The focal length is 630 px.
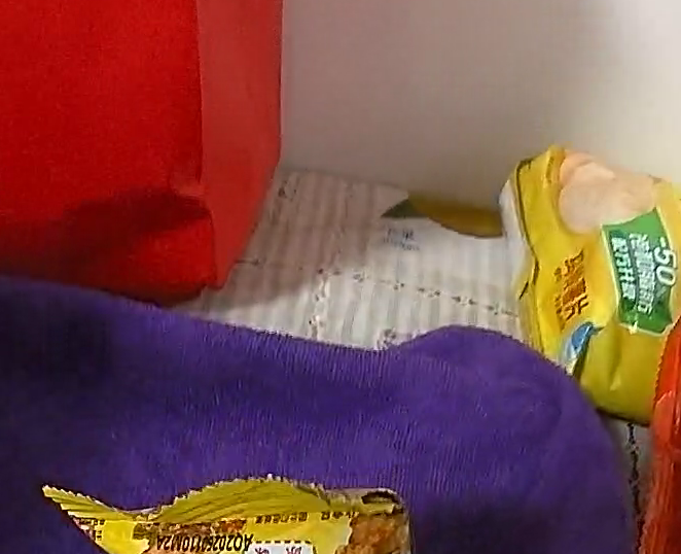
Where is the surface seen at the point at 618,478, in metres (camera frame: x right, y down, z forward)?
(0.074, 0.049, 0.149)

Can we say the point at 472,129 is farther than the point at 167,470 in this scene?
Yes

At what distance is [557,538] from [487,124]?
0.636ft

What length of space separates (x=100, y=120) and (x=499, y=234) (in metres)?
0.181

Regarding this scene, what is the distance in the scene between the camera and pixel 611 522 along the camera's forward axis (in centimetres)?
13.9

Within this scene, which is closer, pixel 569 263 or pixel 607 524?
pixel 607 524

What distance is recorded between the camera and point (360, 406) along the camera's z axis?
17.2cm

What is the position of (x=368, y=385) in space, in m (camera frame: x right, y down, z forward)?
(0.008, 0.030, 0.172)

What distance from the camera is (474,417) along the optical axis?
0.545ft

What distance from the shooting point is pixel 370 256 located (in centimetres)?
25.9

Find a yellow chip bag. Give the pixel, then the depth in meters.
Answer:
[658, 274], 0.192 meters

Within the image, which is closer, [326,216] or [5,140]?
[5,140]

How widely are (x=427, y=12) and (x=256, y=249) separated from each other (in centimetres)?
12.4

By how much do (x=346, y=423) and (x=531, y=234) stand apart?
109mm

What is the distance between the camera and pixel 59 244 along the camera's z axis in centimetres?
19.5

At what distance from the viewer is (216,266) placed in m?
0.212

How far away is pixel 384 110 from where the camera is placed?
28.3cm

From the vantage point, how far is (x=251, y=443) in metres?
0.173
